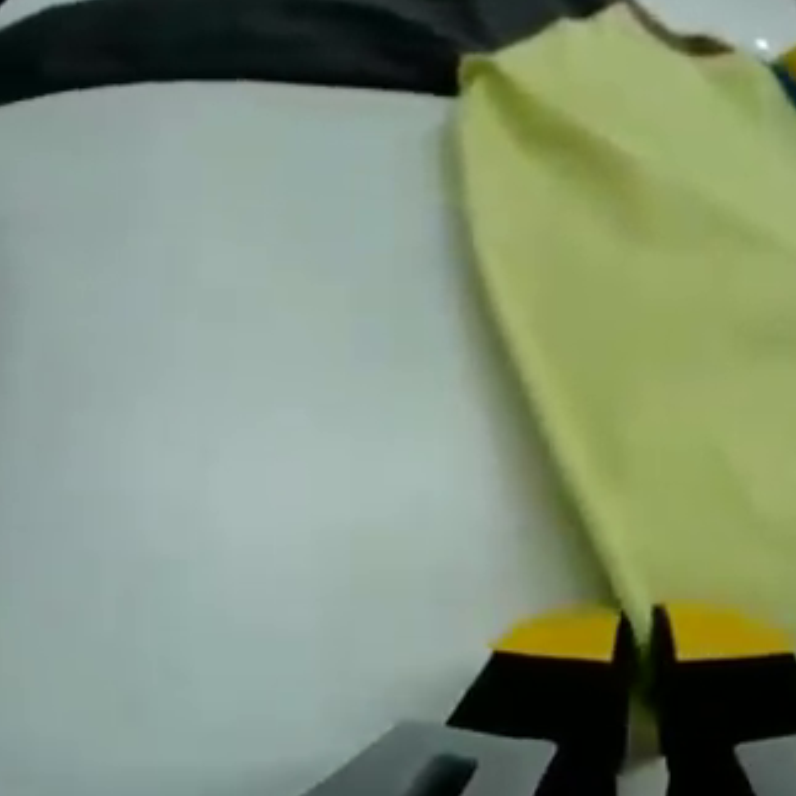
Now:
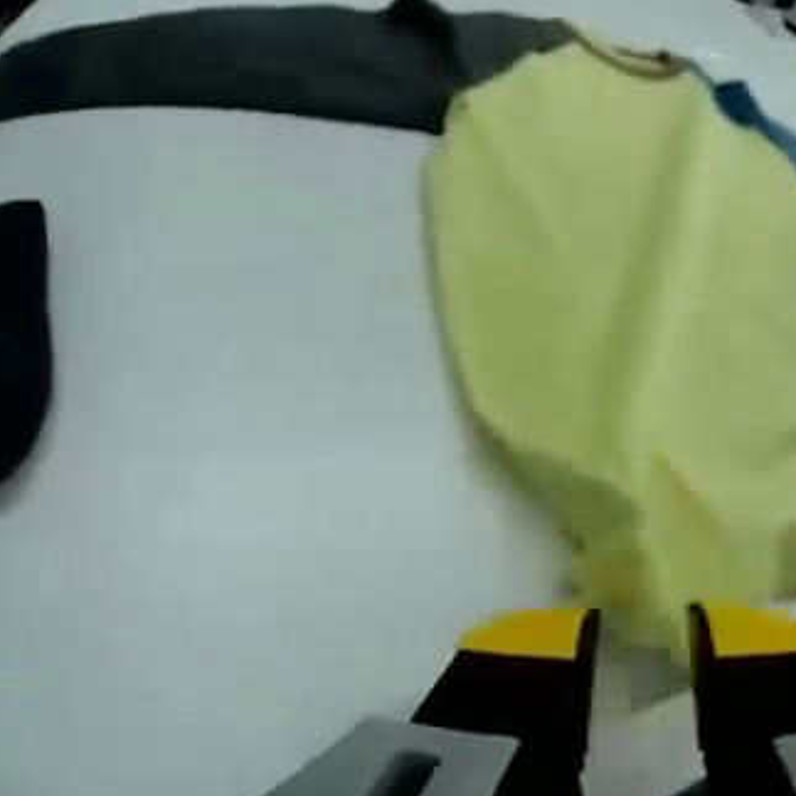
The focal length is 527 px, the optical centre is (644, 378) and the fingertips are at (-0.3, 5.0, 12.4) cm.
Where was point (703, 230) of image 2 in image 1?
[752, 212]
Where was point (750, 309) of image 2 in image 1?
out of view
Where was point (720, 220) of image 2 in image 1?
[769, 204]
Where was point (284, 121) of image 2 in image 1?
[290, 91]
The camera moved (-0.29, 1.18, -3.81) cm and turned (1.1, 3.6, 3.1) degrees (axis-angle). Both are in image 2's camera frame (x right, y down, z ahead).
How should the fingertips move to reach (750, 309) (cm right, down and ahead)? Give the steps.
Match in image 1: out of view, so can't triangulate
Estimated depth ≈ 27.9 cm
Right of the camera = (x − centre x) × depth ÷ focal length = (750 − 644) × 27.9 ÷ 527 = 5.6 cm
Down from the camera = (y − centre y) × depth ÷ focal length = (309 − 378) × 27.9 ÷ 527 = -3.7 cm
From the fingertips = (right, down, depth) − fingertips = (5.6, -3.7, 27.9) − (-0.3, 5.0, 12.4) = (5.9, -8.7, 15.5) cm
Between the fingers? no
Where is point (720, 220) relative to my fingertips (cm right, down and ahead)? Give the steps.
Match in image 1: (769, 204)
Lens distortion: small
With the camera's turn undone = (769, 204) rotated by (-1.1, -3.6, -3.1) degrees = (725, 212)
Disparity in y = 212 − 220 = -8 px, too small to triangulate
Estimated depth ≈ 31.1 cm
Right of the camera ≈ 4.7 cm
Down from the camera ≈ -9.7 cm
From the fingertips = (right, down, depth) − fingertips = (4.7, -9.7, 31.1) − (-0.3, 5.0, 12.4) = (5.0, -14.7, 18.7) cm
Between the fingers? no
